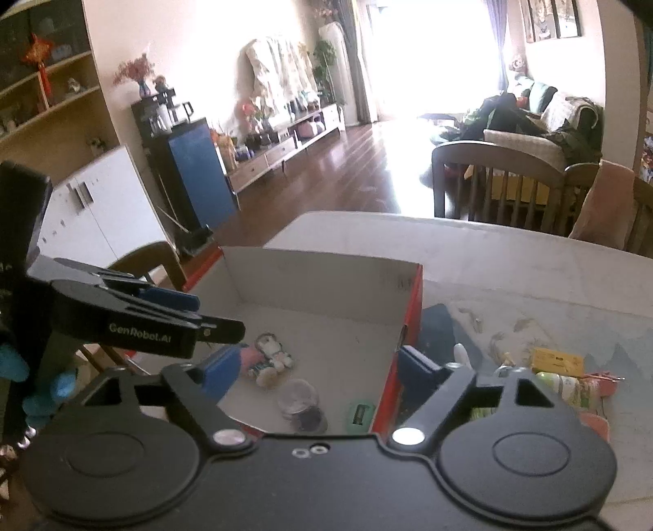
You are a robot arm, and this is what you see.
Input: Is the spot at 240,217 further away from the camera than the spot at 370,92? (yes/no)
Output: no
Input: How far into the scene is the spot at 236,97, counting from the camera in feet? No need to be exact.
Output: 9 feet
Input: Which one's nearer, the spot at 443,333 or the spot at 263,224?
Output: the spot at 443,333
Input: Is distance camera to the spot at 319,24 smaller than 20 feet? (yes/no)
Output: yes
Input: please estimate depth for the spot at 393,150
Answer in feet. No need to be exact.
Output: 10 feet
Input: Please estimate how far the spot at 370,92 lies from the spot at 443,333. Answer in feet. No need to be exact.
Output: 16 feet
